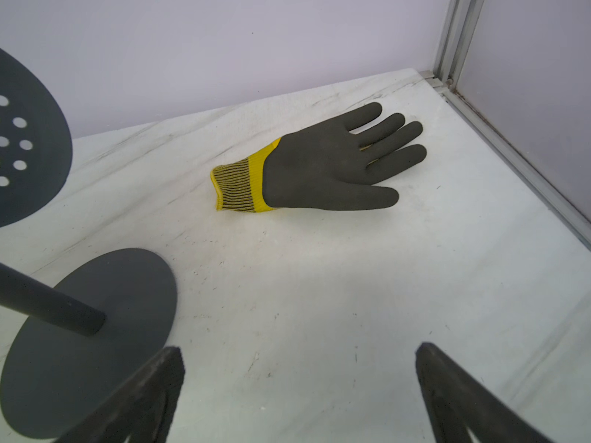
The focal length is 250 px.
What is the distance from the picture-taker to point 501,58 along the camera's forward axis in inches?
12.85

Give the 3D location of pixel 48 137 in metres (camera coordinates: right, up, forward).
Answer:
(-0.156, 0.049, 0.155)

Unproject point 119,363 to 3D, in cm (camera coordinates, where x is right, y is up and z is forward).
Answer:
(-13.6, -10.2, 19.3)

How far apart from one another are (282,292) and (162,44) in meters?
0.369

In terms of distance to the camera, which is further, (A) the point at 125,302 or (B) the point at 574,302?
(A) the point at 125,302

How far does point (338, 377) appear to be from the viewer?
0.173m

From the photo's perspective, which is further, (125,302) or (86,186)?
(86,186)

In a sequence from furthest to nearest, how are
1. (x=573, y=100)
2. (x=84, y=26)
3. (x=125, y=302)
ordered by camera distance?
(x=84, y=26), (x=573, y=100), (x=125, y=302)

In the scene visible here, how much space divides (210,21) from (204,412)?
41.8 cm

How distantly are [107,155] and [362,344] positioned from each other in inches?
16.38

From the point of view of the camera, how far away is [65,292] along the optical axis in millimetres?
237

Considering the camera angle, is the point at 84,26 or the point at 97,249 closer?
the point at 97,249

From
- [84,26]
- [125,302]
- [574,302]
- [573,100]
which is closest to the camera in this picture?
[574,302]

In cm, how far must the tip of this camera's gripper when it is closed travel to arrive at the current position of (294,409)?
9.6

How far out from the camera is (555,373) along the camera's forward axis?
0.158 meters

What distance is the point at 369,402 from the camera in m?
0.162

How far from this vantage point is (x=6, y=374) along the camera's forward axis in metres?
0.200

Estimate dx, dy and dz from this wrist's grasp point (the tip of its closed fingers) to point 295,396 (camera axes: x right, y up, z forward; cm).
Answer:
(-0.1, -6.1, 7.3)

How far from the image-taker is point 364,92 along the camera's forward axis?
37.7cm

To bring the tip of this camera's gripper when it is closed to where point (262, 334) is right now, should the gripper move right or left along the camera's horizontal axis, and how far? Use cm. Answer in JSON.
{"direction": "left", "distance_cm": 2.6}

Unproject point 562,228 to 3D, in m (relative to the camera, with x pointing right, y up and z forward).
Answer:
(0.228, -0.006, 0.212)

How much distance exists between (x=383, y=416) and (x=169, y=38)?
1.523ft

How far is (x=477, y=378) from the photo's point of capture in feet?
0.531

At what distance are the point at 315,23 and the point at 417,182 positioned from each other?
10.53 inches

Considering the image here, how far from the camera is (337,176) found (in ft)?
0.792

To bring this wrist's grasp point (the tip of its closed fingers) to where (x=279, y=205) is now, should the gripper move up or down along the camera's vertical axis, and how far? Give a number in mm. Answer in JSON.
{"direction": "up", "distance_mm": 64}

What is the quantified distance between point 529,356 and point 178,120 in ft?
1.565
